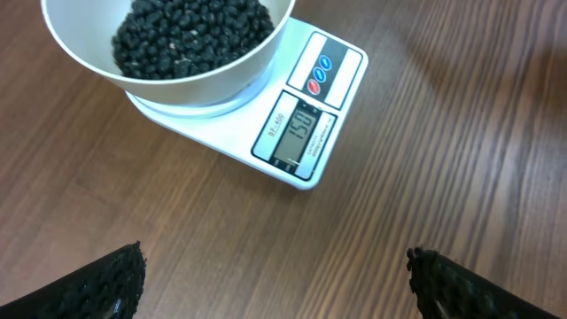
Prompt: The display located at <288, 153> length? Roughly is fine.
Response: 5cm

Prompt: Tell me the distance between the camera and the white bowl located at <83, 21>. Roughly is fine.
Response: 21cm

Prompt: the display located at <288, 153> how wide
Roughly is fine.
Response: 2cm

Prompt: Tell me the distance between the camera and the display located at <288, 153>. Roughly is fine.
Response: 25cm

